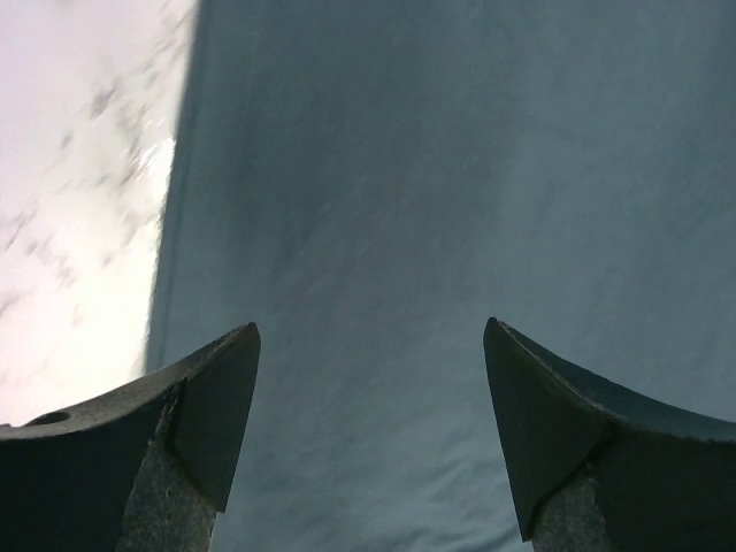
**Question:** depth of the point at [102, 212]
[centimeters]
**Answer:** 20.5 cm.

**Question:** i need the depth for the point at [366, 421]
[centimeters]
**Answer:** 27.3 cm.

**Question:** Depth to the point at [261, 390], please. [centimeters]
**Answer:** 25.0 cm.

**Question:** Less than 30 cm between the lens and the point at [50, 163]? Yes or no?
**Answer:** Yes.

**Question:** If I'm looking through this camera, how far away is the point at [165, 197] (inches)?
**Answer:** 8.2 in.

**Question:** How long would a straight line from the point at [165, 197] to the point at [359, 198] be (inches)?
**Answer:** 3.7 in.

